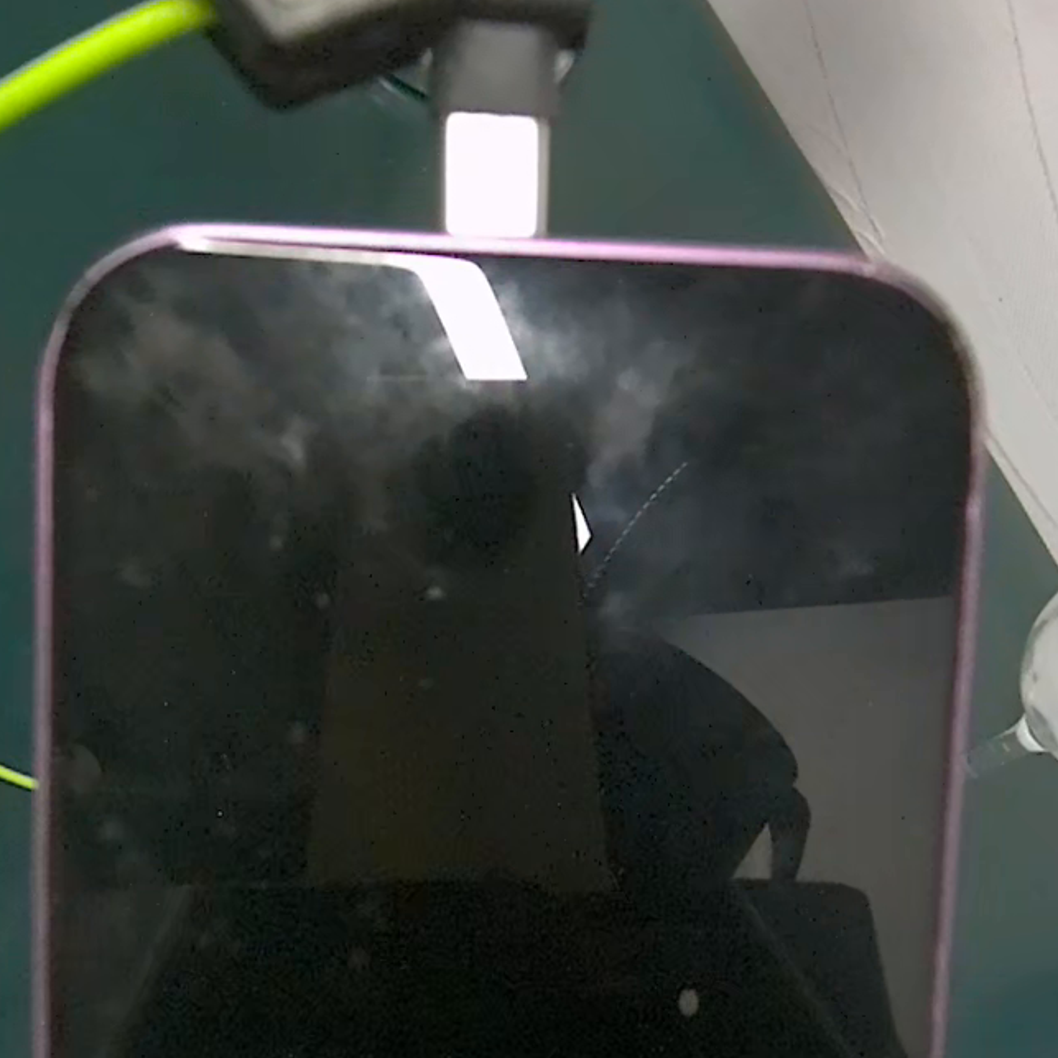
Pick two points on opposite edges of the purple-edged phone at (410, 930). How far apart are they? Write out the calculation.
True span ≈ 6.6 cm
Edge pixels: (40, 926), (945, 936)
Span in the image = √((945 − 40)² + (936 − 926)²) = 905 px
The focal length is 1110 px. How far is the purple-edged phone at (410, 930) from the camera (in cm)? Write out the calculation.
Depth = focal length × true span / span in the image = 1110 × 6.6 / 905 = 8.1 cm
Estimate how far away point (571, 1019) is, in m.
0.08
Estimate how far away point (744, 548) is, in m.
0.08
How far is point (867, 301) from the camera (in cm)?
8.0
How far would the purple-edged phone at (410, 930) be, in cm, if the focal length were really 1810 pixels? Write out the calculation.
Depth = focal length × true span / span in the image = 1810 × 6.6 / 905 = 13.2 cm
